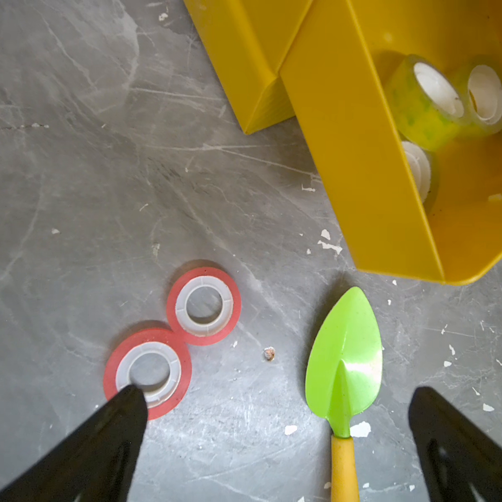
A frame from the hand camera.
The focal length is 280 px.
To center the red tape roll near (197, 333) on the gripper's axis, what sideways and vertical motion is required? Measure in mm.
54 millimetres to the left; 56 millimetres down
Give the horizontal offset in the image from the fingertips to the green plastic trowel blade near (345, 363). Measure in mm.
62 millimetres to the right
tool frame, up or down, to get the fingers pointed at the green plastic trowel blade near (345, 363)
down
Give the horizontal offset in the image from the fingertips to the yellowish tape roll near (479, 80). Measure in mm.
134 millimetres to the right
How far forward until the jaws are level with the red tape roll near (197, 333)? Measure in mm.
89 millimetres
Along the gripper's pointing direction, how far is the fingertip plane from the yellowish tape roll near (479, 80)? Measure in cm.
14.5 centimetres
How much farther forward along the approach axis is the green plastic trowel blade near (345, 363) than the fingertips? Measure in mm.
108 millimetres
